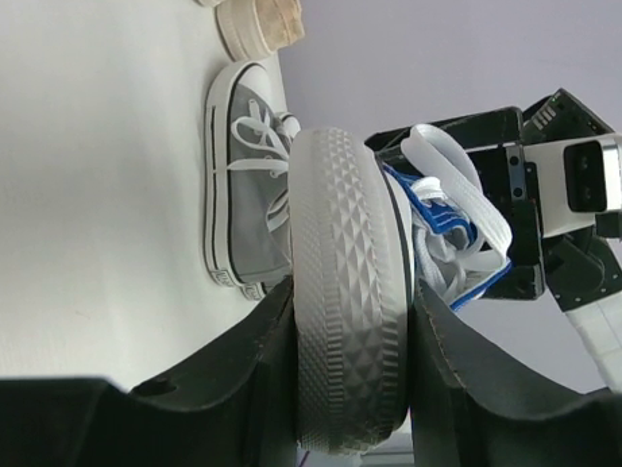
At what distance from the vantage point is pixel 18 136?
0.31 meters

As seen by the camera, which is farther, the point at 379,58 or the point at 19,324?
the point at 379,58

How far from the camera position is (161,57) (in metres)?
0.47

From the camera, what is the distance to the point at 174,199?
46.6cm

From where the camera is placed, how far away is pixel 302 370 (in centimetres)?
8.2

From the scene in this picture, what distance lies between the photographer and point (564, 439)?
0.03 meters

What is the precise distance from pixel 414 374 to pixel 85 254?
32.1cm

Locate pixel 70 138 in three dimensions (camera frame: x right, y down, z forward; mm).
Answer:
(-157, -63, 354)

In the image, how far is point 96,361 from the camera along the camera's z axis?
35.4cm

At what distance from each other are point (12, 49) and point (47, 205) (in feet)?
0.31

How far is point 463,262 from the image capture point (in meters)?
0.19

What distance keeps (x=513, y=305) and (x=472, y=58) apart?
0.38 metres

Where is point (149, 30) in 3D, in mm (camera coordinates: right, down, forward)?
(-139, -175, 458)

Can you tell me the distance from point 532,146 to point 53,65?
1.033 feet

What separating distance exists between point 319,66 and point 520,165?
1.859 ft

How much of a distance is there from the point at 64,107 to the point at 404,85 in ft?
1.83

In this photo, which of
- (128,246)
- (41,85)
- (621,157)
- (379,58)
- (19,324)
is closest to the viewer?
(621,157)

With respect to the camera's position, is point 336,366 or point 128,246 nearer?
point 336,366

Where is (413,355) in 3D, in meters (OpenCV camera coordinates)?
(0.017, 0.020, 0.087)

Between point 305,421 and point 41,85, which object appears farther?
point 41,85

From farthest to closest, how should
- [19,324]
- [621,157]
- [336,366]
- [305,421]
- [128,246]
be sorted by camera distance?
1. [128,246]
2. [19,324]
3. [621,157]
4. [336,366]
5. [305,421]

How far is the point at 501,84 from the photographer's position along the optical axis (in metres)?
0.76

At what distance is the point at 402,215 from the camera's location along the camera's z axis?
12.9 cm
